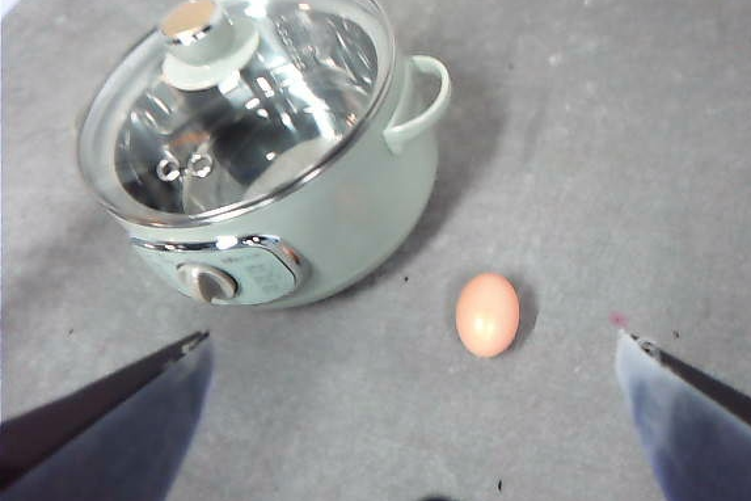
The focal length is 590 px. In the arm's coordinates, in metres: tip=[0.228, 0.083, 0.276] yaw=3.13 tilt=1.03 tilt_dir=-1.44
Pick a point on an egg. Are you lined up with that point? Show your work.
Egg: at (488, 303)
Where the gripper would land if lowered vertically: below the image
Error right in the image ≈ -0.010 m
Error up in the image ≈ 0.137 m
Image right, in the arm's axes = (cos(yaw), sin(yaw)) = (cos(3.13), sin(3.13)) = (-1.000, 0.012)
Image up, in the arm's axes = (-sin(yaw), cos(yaw)) = (-0.012, -1.000)
Move = error right × image right + error up × image up = -0.010 × (-1.000, 0.012) + 0.137 × (-0.012, -1.000) = (0.008, -0.137) m
New position = tip + move = (0.228, 0.083) + (0.008, -0.137) = (0.236, -0.054) m
Distance to move = √(0.008² + (-0.137)²) = 0.137 m
Lined up (within 0.02 m)? 0.137 ≥ 0.02, so no
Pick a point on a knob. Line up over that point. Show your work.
Knob: at (207, 283)
Where the gripper would land if lowered vertically: below the image
Error right in the image ≈ -0.188 m
Error up in the image ≈ 0.145 m
Image right, in the arm's axes = (cos(yaw), sin(yaw)) = (cos(3.13), sin(3.13)) = (-1.000, 0.012)
Image up, in the arm's axes = (-sin(yaw), cos(yaw)) = (-0.012, -1.000)
Move = error right × image right + error up × image up = -0.188 × (-1.000, 0.012) + 0.145 × (-0.012, -1.000) = (0.186, -0.147) m
New position = tip + move = (0.228, 0.083) + (0.186, -0.147) = (0.414, -0.064) m
Distance to move = √(0.186² + (-0.147)²) = 0.237 m
Already lined up (within 0.02 m)? 0.237 ≥ 0.02, so no
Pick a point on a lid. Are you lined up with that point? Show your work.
Lid: at (254, 83)
Where the gripper would land if lowered vertically: below the image
Error right in the image ≈ -0.183 m
Error up in the image ≈ 0.325 m
Image right, in the arm's axes = (cos(yaw), sin(yaw)) = (cos(3.13), sin(3.13)) = (-1.000, 0.012)
Image up, in the arm's axes = (-sin(yaw), cos(yaw)) = (-0.012, -1.000)
Move = error right × image right + error up × image up = -0.183 × (-1.000, 0.012) + 0.325 × (-0.012, -1.000) = (0.179, -0.327) m
New position = tip + move = (0.228, 0.083) + (0.179, -0.327) = (0.407, -0.244) m
Distance to move = √(0.179² + (-0.327)²) = 0.373 m
Lined up (within 0.02 m)? 0.373 ≥ 0.02, so no
